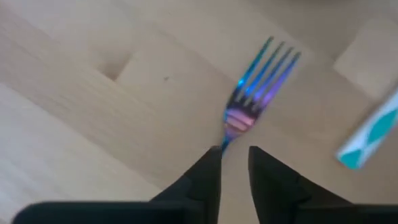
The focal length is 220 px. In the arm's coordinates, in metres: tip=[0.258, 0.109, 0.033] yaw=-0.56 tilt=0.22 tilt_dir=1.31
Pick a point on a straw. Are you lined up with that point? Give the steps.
Straw: pixel (392, 107)
Spot straight below the gripper: (236, 138)
Offset right in the image ≈ 0.097 m
Offset up in the image ≈ 0.021 m
Image right, in the arm's axes = (cos(yaw), sin(yaw)) = (cos(-0.56), sin(-0.56)) = (0.847, -0.531)
Image up, in the arm's axes = (-sin(yaw), cos(yaw)) = (0.531, 0.847)
Move = offset right * image right + offset up * image up = 0.097 * (0.847, -0.531) + 0.021 * (0.531, 0.847) = (0.093, -0.034) m
New position = tip + move = (0.258, 0.109) + (0.093, -0.034) = (0.351, 0.075) m
Distance to move = sqrt(0.093^2 + (-0.034)^2) = 0.099 m
Lined up (within 0.02 m)? 0.099 >= 0.02, so no
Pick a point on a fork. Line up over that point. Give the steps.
Fork: pixel (254, 91)
Spot straight below the gripper: (236, 138)
Offset right in the image ≈ 0.011 m
Offset up in the image ≈ 0.031 m
Image right, in the arm's axes = (cos(yaw), sin(yaw)) = (cos(-0.56), sin(-0.56)) = (0.847, -0.531)
Image up, in the arm's axes = (-sin(yaw), cos(yaw)) = (0.531, 0.847)
Move = offset right * image right + offset up * image up = 0.011 * (0.847, -0.531) + 0.031 * (0.531, 0.847) = (0.026, 0.020) m
New position = tip + move = (0.258, 0.109) + (0.026, 0.020) = (0.284, 0.129) m
Distance to move = sqrt(0.026^2 + 0.020^2) = 0.033 m
Lined up to begin with (within 0.02 m)? 0.033 >= 0.02, so no
